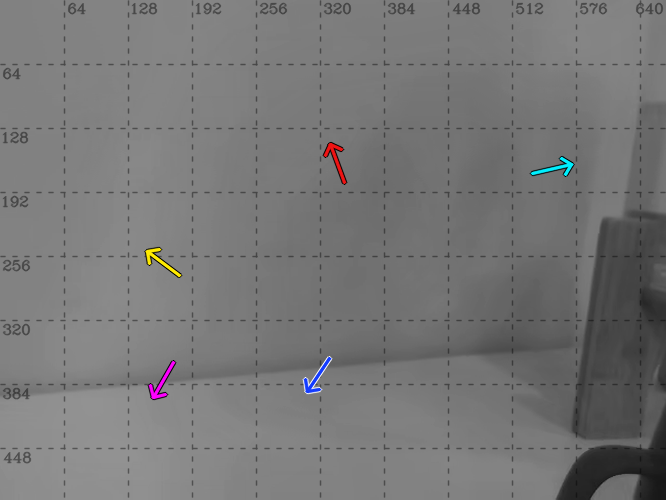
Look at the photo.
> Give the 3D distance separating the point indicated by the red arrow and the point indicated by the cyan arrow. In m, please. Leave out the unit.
0.251
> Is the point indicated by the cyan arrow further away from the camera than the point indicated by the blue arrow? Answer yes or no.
yes
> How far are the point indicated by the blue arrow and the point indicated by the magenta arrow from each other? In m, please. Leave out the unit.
0.105
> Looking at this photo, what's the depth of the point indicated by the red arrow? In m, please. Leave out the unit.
0.480
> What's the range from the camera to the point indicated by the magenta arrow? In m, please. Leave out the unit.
0.421
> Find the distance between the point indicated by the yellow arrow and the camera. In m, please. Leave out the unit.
0.436
